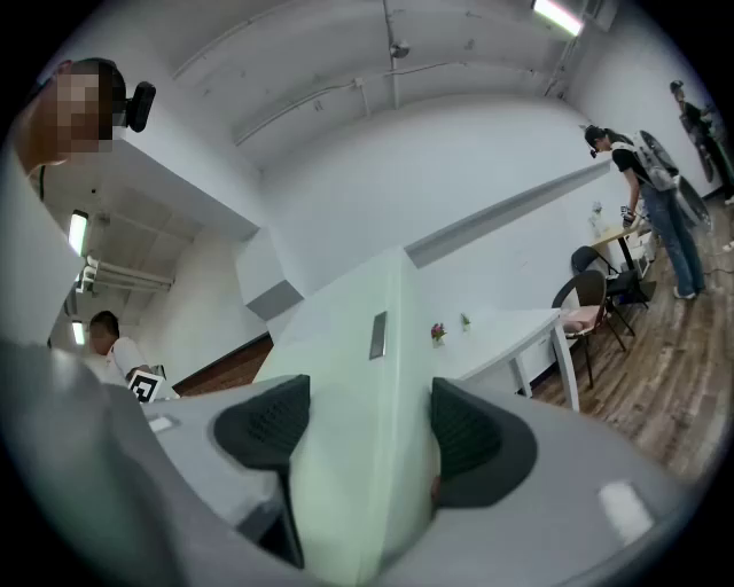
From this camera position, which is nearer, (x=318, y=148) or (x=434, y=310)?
(x=434, y=310)

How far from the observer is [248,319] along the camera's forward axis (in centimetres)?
144.2

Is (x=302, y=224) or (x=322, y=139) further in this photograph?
(x=322, y=139)

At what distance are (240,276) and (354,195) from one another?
120.3 centimetres

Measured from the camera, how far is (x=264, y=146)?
1.441m

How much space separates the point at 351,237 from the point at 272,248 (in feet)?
2.063

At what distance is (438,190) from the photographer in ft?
4.082

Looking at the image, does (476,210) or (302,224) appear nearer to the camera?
(476,210)

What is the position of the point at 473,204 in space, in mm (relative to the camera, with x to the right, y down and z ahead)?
(846, -711, 1174)

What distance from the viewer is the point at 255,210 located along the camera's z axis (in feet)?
4.368

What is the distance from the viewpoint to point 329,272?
1.321 m

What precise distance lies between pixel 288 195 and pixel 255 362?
1746 millimetres

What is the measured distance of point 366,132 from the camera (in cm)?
149.1

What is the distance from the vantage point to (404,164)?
1339 mm

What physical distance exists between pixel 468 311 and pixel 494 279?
1.171ft

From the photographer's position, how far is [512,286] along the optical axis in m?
1.181

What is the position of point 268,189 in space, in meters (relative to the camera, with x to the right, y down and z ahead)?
(-1.103, -1.157, 1.612)
